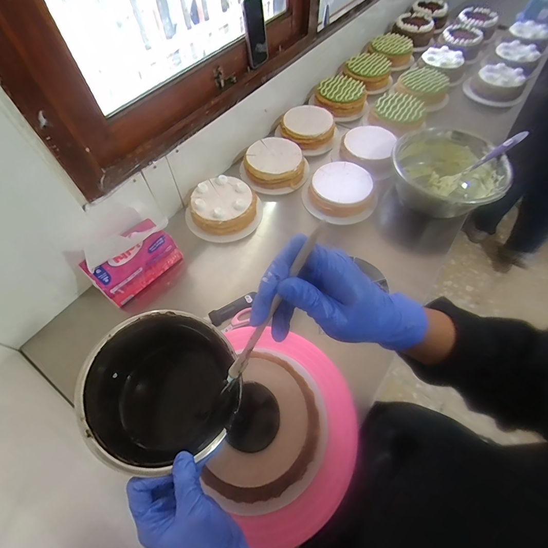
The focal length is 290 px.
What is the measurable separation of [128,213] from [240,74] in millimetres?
465

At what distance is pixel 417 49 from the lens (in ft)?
4.165

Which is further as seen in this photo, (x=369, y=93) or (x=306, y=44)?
(x=369, y=93)

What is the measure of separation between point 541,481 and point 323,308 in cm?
34.1

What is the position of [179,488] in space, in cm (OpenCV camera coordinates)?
(-8.0, 18.2, 24.9)

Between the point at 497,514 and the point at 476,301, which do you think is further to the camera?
the point at 476,301

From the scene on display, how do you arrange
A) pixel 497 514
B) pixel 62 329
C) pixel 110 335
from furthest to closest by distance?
pixel 62 329, pixel 497 514, pixel 110 335

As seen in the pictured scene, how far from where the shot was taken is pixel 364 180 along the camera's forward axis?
788 mm

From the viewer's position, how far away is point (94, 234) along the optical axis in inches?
24.89

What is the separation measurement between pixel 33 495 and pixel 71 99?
0.571 meters

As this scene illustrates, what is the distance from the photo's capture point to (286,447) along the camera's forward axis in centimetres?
37.7

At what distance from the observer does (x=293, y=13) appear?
857 millimetres

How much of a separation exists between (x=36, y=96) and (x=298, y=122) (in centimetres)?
72.0

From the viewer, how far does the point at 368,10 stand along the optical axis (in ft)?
4.036

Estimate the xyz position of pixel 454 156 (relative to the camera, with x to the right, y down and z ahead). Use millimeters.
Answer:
(516, -336, 842)

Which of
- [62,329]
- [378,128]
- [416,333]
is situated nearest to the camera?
[416,333]

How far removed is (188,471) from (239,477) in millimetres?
131

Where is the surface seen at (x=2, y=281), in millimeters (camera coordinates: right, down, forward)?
(-510, 14, 553)

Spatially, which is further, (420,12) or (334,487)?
(420,12)

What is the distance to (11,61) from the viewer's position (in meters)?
0.415

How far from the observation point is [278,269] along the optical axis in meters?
0.208

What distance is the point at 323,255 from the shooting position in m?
0.211

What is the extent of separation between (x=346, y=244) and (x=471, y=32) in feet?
4.296
